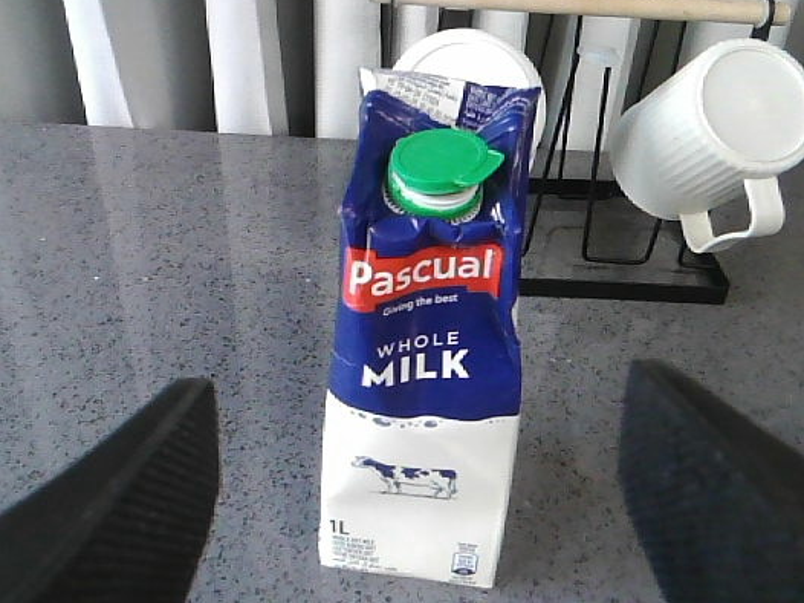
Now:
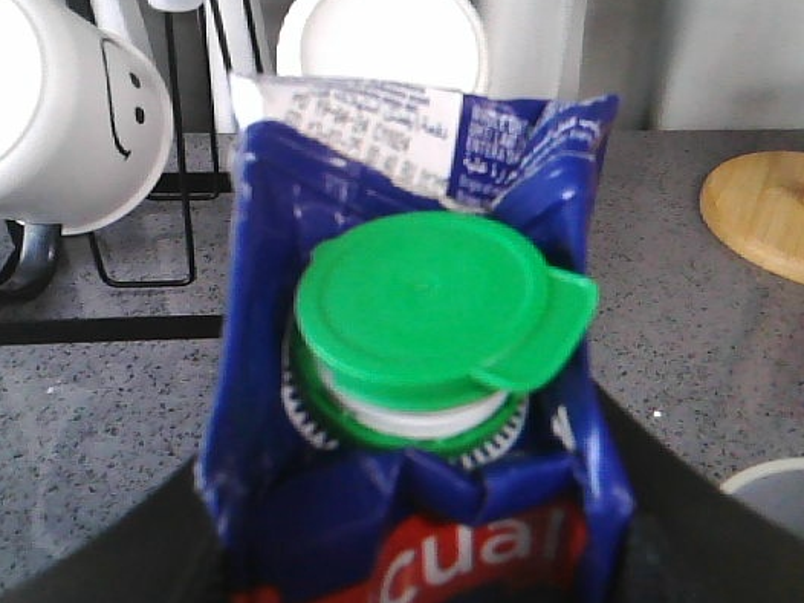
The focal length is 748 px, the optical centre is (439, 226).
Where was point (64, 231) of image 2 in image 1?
hidden
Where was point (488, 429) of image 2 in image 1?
moved
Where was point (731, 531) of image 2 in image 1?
on the gripper
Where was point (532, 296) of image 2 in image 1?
moved
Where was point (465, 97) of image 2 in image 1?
moved
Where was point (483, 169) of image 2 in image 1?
moved
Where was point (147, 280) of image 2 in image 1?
hidden
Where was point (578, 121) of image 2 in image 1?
moved
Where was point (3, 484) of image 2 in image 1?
hidden
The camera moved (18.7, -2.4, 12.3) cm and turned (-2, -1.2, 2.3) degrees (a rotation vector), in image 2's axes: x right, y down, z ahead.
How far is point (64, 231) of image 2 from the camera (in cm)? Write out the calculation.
Match in image 1: hidden, so can't triangulate
Depth ≈ 31.9 cm
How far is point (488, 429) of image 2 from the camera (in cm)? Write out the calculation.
Match in image 1: it moved, so can't triangulate
Depth ≈ 8.3 cm
